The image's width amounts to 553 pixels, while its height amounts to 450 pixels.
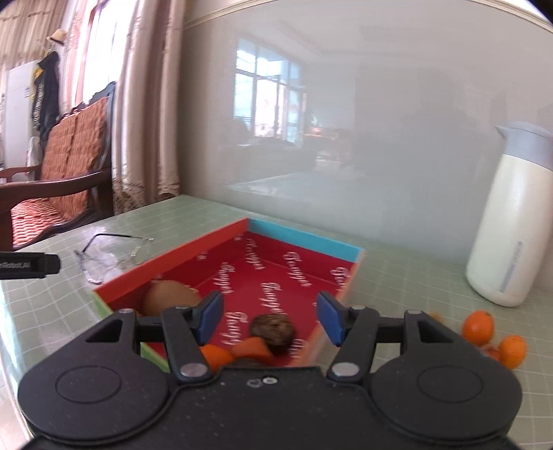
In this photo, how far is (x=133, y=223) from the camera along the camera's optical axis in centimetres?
47.1

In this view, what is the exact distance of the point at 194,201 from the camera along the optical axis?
63.3cm

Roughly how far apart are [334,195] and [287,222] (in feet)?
0.368

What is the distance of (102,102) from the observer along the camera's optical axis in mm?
711

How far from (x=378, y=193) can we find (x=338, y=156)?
0.107m

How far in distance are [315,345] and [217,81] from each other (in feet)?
2.173

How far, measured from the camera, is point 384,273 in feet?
1.172

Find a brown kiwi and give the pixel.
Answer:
[169, 300]

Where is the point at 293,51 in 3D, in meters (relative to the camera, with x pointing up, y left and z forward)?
(0.403, -0.051, 0.458)

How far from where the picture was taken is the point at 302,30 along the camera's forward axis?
0.429 m

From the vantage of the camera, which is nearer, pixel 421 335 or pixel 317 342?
pixel 421 335

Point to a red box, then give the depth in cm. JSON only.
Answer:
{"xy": [277, 273], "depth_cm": 34.0}

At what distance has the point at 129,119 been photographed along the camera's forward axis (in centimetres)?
58.0

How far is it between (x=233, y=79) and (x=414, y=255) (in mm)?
573

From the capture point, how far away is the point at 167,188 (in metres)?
0.693

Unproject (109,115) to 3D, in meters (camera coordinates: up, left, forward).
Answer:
(0.411, 0.550, 0.687)

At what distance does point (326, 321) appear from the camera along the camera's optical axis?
0.108 metres

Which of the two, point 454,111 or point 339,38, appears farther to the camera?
point 339,38

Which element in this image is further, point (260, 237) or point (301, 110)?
point (301, 110)

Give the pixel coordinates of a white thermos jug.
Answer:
(512, 221)

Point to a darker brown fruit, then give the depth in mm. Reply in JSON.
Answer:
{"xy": [273, 332], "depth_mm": 208}
